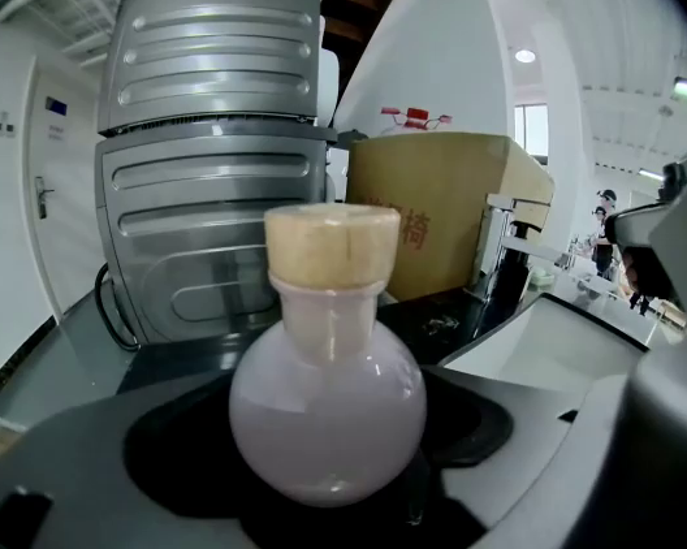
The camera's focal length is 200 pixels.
The point at (x=426, y=229) closer than 8 in to the lens? Yes or no?
No
Depth to the point at (x=229, y=249), please. Report lengths in inches. Leave out the unit.
14.7
Distance of the point at (x=469, y=312) from the lens, in inches? Leave out the unit.
10.4
depth from camera for the point at (x=310, y=99)
Report lengths in inches. Leave out the unit.
13.0
I need to know which of the point at (x=202, y=189) and the point at (x=407, y=172) is farther from the camera.
point at (x=407, y=172)
What's the depth to the point at (x=161, y=364), in inches? Leave out the unit.
5.4
What is the distance between the point at (x=426, y=229) and the point at (x=229, y=249), measured point to point, in inches? Leave out the unit.
17.3
Distance between the point at (x=469, y=312) and the point at (x=202, y=189) please
Report lengths in inches. Leave out the unit.
20.0
